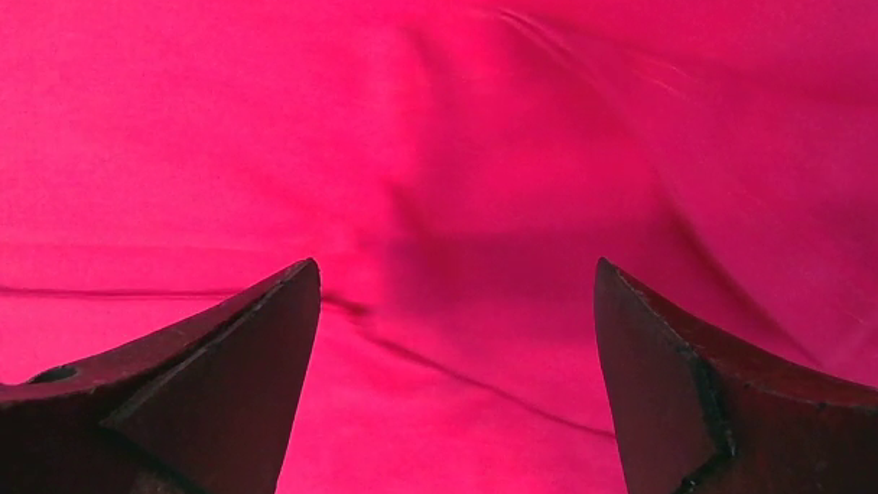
<question>Would moving the gripper 30 mm in its pointing direction leave it still before the cloth seen at (457, 83)? Reply YES or NO.</question>
<answer>YES</answer>
